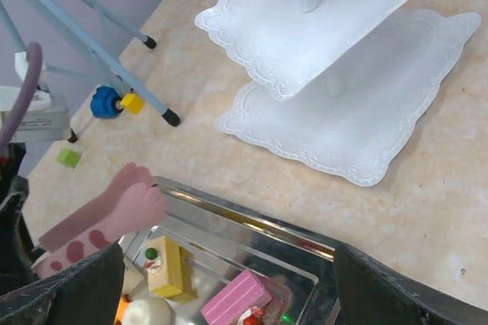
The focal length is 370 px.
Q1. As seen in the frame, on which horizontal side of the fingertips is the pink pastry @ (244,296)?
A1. right

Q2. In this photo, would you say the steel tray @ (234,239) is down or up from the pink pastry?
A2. up

